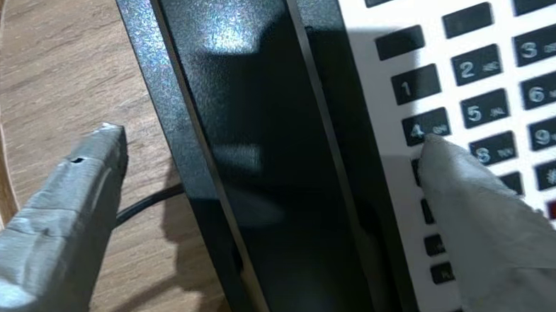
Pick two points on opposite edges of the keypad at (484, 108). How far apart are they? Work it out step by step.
Real size ≈ 1.6 cm
Opposite edges: (462, 115), (506, 102)
Size in the image = √((506 − 462)² + (115 − 102)²) = 46 px
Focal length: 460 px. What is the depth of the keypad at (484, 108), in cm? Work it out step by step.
Depth = focal length × real size / size in the image = 460 × 1.6 / 46 = 16.0 cm
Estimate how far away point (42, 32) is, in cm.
20.8
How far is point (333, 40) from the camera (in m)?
0.158
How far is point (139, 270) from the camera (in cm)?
22.3
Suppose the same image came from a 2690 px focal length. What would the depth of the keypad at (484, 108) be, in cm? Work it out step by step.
Depth = focal length × real size / size in the image = 2690 × 1.6 / 46 = 93.6 cm
